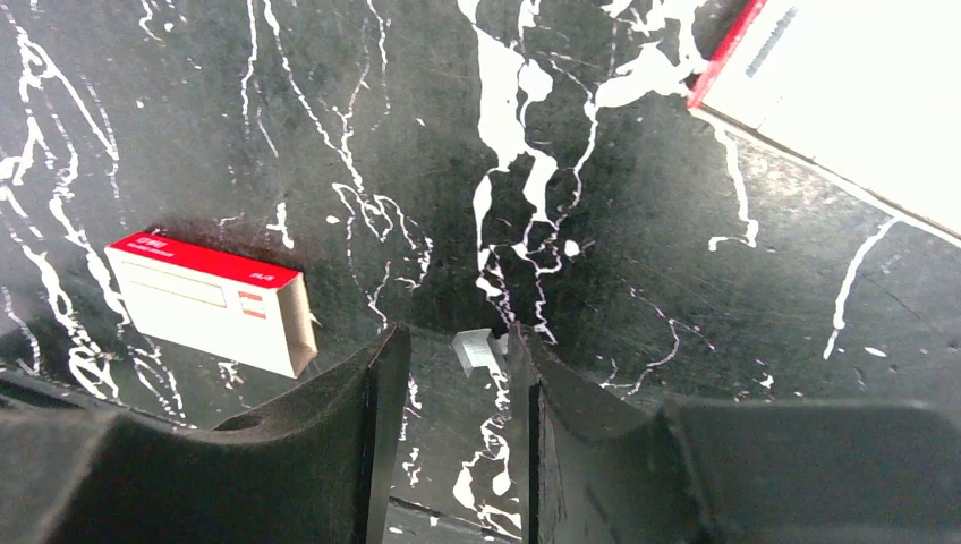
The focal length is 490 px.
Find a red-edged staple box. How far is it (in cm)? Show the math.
Pixel: (214, 300)
Endpoints: (114, 271), (311, 329)
Apparent size = √((311 − 114)² + (329 − 271)²) = 205 px
Actual size ≈ 7.1 cm
Distance from the camera = focal length × actual size / apparent size = 490 × 7.1 / 205 = 17.0 cm
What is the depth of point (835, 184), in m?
0.10
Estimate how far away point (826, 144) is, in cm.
9.6
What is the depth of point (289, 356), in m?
0.17
